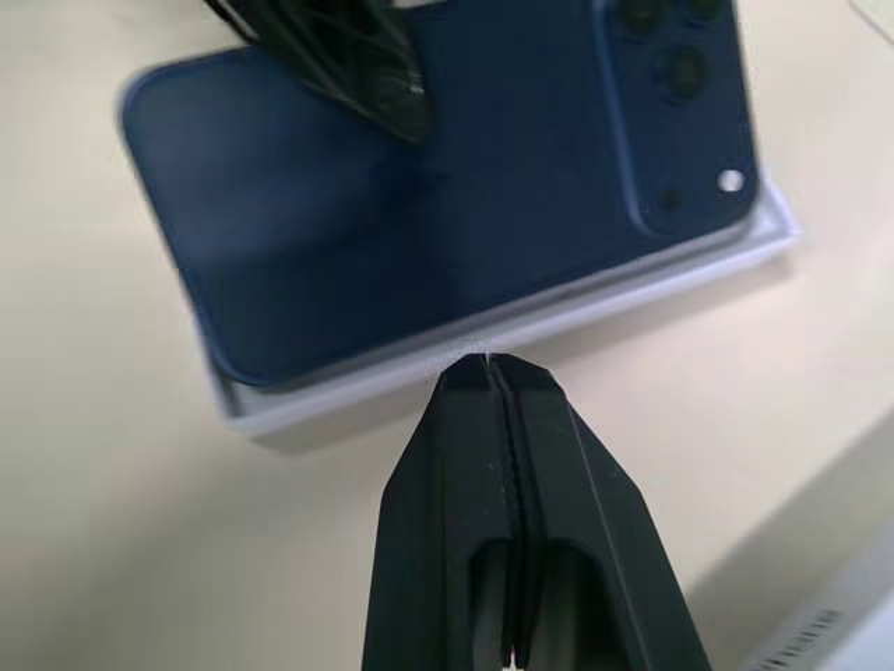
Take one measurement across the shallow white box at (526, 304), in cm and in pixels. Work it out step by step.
True size ≈ 17.6 cm
Opposite edges: (219, 406), (792, 217)
Size in the image = √((792 - 219)² + (406 - 217)²) = 603 px
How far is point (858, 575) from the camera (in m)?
0.136
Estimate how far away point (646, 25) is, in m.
0.128
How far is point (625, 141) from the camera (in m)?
0.136
